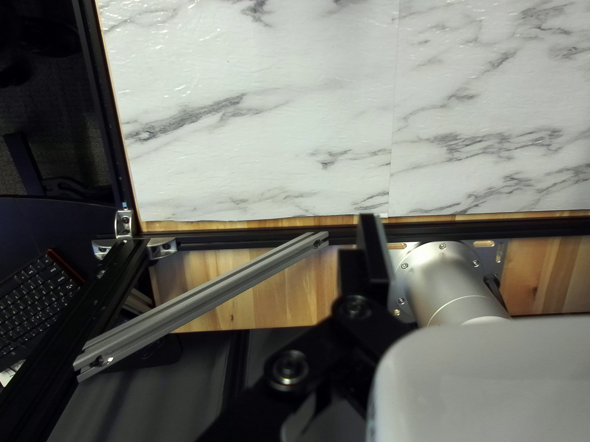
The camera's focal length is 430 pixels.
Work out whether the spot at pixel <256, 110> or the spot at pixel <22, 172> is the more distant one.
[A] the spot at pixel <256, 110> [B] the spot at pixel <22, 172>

B

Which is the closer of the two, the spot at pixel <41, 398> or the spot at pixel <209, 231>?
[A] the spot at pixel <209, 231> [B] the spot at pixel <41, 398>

B

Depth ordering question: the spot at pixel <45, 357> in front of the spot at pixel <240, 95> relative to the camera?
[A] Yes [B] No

A

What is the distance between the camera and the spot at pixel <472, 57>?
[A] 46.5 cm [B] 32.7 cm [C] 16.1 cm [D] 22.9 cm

A

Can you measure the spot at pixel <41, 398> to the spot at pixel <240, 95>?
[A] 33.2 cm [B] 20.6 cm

A

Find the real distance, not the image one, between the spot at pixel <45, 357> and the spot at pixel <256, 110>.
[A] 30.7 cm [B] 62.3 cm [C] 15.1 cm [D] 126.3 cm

A

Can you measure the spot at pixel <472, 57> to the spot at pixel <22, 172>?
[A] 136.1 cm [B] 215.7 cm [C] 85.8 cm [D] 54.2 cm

A

